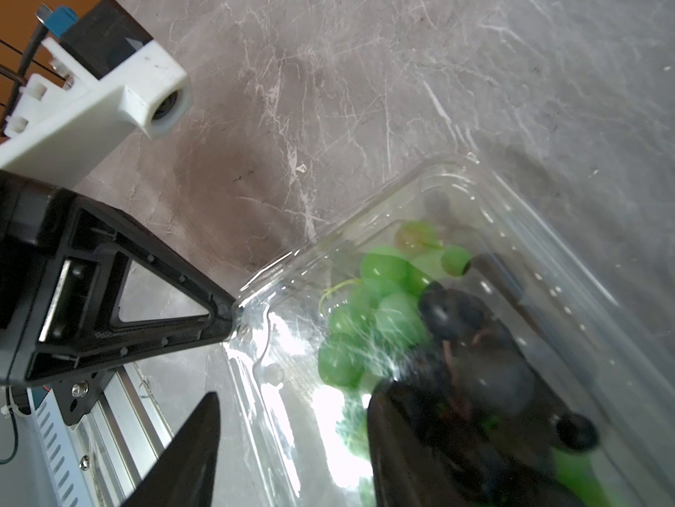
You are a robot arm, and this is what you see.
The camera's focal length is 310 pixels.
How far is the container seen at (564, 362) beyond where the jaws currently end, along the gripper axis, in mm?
36
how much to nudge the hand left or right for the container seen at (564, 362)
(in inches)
right 4.7
